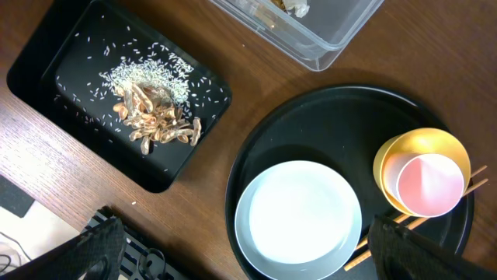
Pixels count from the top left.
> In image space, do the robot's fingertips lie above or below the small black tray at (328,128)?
Below.
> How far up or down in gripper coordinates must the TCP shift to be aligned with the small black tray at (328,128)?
8.0 cm down.
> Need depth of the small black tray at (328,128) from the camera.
38.2 cm.
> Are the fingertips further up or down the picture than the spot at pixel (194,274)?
Up.
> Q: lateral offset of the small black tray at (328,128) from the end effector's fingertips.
12.0 cm to the right.
